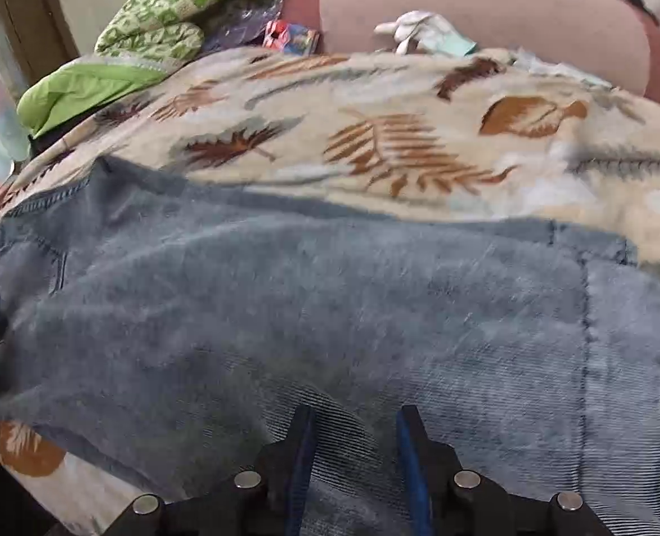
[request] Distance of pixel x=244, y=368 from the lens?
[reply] Maybe 139 mm.
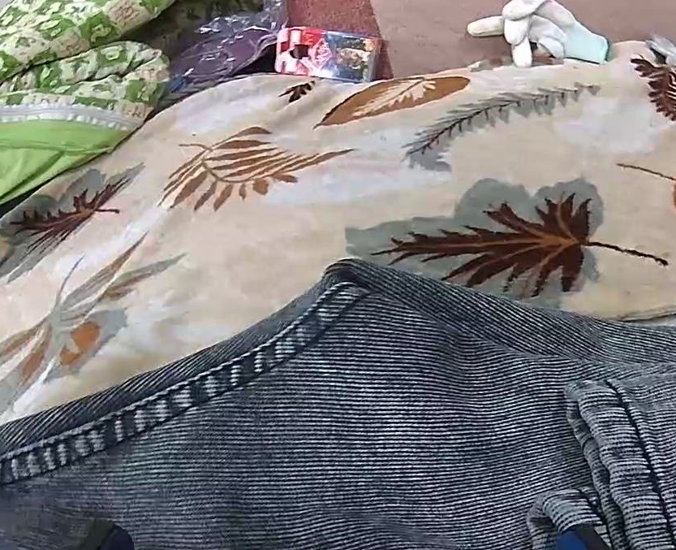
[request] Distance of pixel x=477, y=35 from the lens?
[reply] Maybe 523 mm.
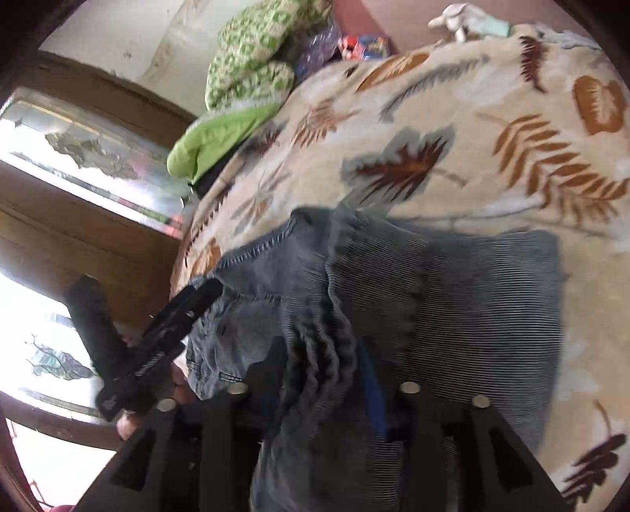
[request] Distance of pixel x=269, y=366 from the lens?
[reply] Maybe 90 mm.
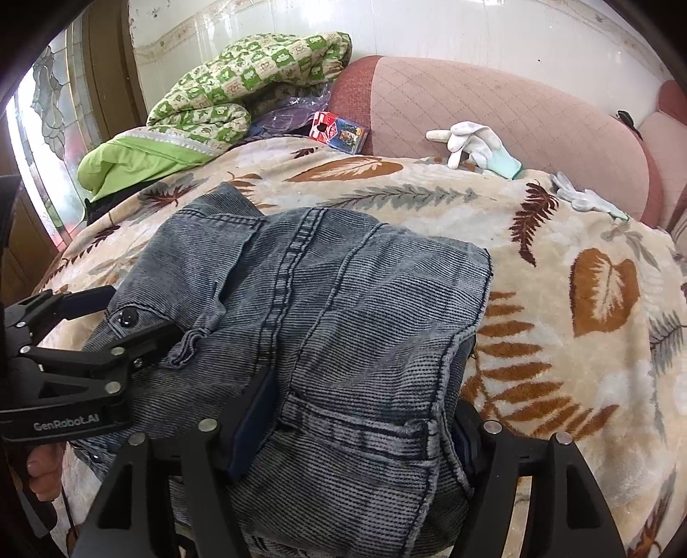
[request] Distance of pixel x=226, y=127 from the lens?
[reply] Maybe 387 mm.
